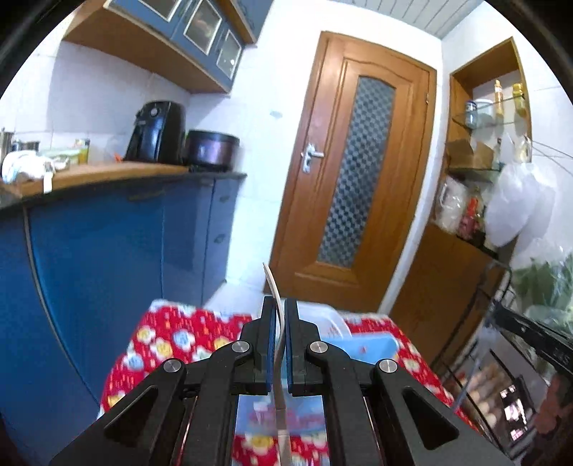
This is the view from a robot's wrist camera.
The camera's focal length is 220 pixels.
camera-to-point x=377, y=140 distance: 116.7 cm
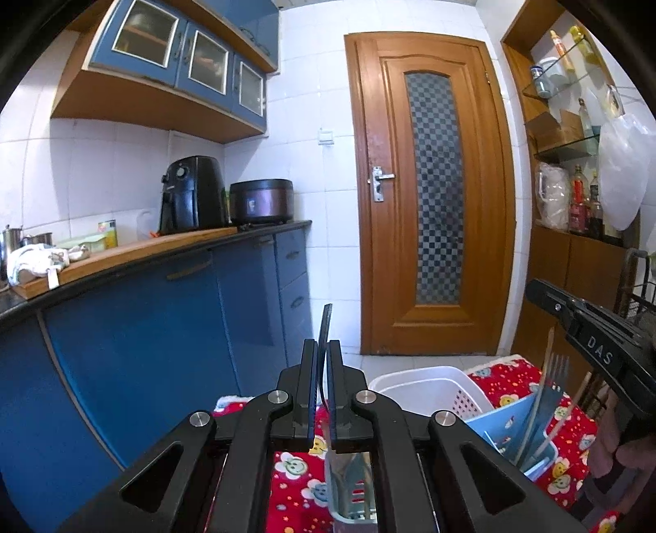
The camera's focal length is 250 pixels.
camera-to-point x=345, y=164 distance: 120.1 cm
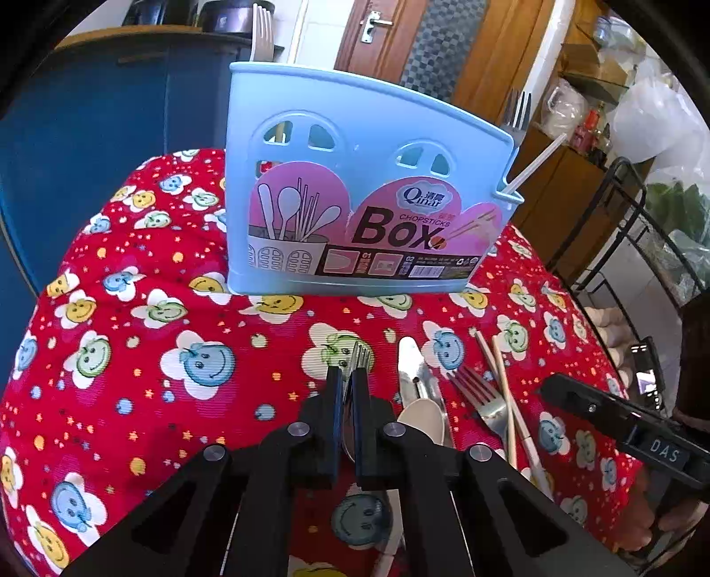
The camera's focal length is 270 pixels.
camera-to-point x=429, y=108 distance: 9.4 cm
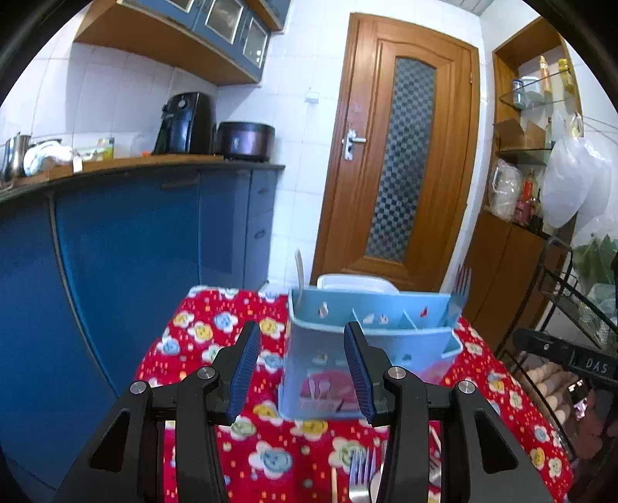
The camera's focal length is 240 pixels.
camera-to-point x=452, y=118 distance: 100.0 cm
